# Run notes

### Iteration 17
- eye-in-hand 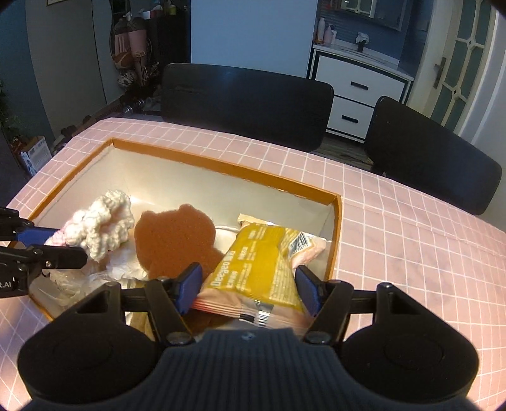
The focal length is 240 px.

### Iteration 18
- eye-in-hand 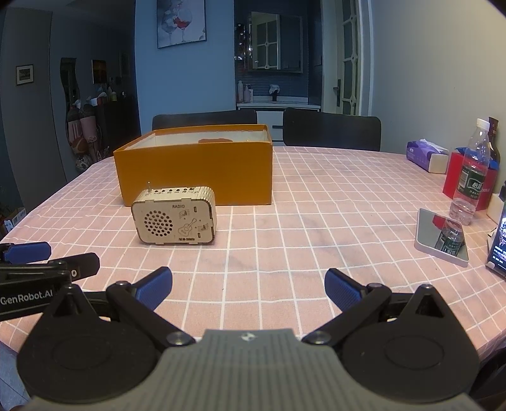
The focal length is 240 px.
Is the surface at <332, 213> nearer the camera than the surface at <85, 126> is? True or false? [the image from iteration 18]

true

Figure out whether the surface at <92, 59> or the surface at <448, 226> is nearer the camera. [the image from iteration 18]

the surface at <448, 226>

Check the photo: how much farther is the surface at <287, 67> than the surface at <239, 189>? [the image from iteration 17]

113.4 centimeters

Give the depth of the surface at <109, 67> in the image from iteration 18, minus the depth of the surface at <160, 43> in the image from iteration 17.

68.4 centimeters

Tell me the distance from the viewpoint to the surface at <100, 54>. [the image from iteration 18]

243.8 centimeters

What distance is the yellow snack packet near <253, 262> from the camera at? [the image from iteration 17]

15.1 centimeters

